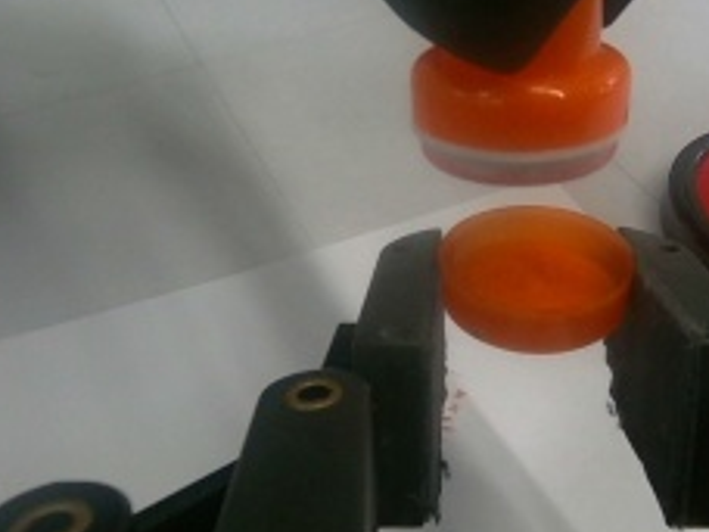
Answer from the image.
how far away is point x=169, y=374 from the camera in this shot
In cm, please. 15.7 cm
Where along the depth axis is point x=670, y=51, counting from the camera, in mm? 229 mm
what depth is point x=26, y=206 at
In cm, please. 19.7 cm
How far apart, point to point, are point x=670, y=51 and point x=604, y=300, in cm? 19.7 cm
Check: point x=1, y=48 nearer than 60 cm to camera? yep
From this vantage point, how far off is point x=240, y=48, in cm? 24.5 cm
